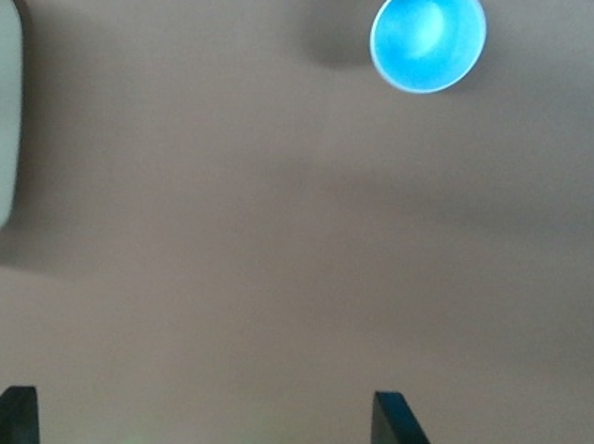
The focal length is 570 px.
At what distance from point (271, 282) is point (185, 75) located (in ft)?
0.729

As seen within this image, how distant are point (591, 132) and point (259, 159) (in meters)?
0.292

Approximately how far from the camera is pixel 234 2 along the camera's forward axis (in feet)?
1.530

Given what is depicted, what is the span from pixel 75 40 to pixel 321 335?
0.377 metres

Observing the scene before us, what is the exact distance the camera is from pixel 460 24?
1.421 ft

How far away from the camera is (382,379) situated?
2.064 feet

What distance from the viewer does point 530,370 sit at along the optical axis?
0.624 m

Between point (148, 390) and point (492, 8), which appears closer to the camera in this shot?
point (492, 8)

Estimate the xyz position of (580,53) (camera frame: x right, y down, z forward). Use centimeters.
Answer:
(23.4, -14.1, 48.9)

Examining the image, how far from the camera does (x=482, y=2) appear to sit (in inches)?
18.56

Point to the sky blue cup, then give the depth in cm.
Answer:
(426, 34), 47.1 cm

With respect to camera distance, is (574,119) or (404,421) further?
(574,119)

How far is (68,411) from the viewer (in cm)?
65.2

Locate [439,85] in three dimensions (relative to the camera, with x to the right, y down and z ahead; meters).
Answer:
(0.103, -0.100, 0.422)

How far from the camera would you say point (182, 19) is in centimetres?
47.1

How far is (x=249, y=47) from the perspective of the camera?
1.581 ft

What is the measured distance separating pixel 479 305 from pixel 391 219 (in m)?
0.133

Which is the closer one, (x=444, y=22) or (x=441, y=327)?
(x=444, y=22)
